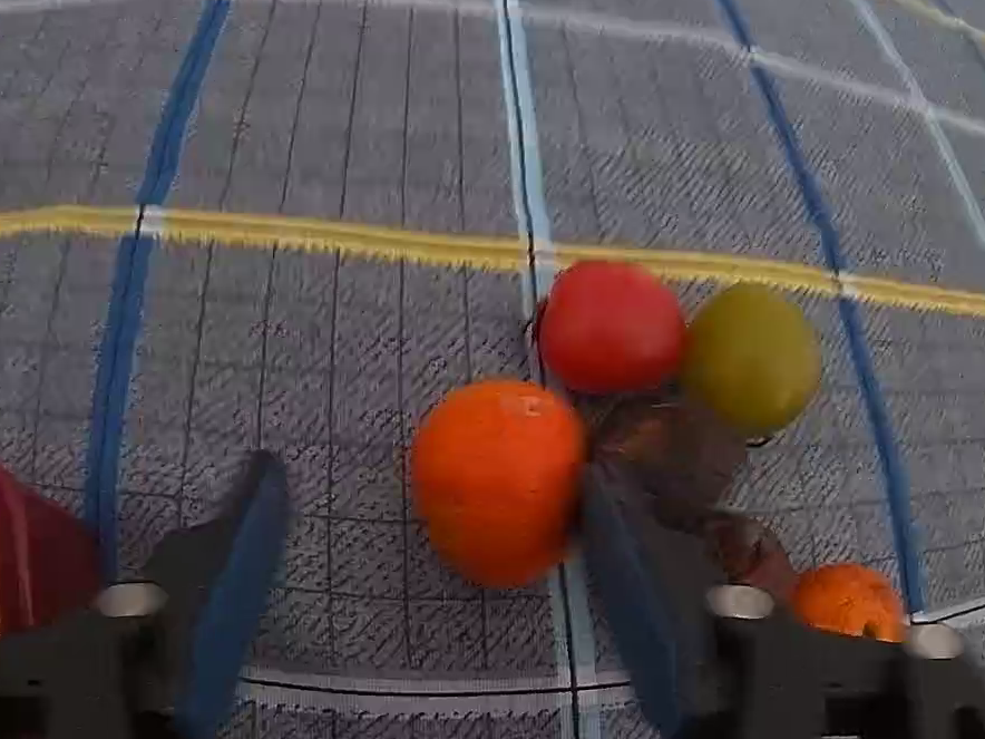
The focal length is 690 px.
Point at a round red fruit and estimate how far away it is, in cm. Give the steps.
Position in the image: (611, 324)
Opposite edges: (535, 328), (685, 328)
Size in pixels = 685 − 535 = 150 px
Actual size ≈ 3.4 cm
Depth = focal length × actual size ÷ size in pixels = 690 × 3.4 ÷ 150 = 15.6 cm
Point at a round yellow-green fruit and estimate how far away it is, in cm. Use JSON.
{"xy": [753, 358], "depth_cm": 13.9}
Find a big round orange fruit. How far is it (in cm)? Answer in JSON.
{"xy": [497, 484], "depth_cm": 11.5}
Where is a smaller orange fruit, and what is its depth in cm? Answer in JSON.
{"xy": [848, 601], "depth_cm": 11.7}
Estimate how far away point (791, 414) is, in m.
0.141
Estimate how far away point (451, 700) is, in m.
0.124
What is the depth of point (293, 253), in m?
0.173
